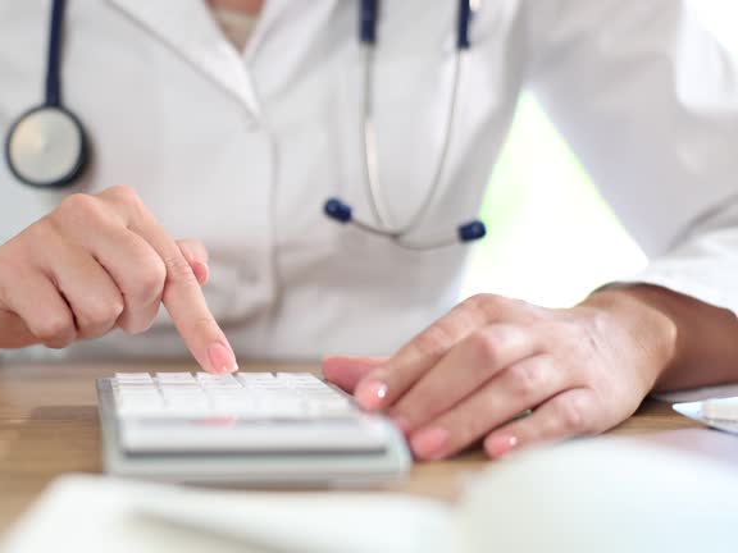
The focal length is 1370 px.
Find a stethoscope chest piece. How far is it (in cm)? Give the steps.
Position in the image: (48, 147)
Edge pixels: (7, 136), (87, 159)
Apparent span = sqrt((87 - 7)**2 + (159 - 136)**2) = 83 px
Actual span ~ 4.9 cm
Depth = focal length * actual span / apparent span = 1370 * 4.9 / 83 = 80.9 cm
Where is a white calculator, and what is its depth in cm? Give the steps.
Position in the image: (244, 429)
Edge pixels: (100, 416), (405, 444)
Apparent span = sqrt((405 - 100)**2 + (444 - 416)**2) = 306 px
Actual span ~ 10.3 cm
Depth = focal length * actual span / apparent span = 1370 * 10.3 / 306 = 46.1 cm
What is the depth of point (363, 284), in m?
0.836
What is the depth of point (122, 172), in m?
0.822
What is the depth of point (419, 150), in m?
0.819
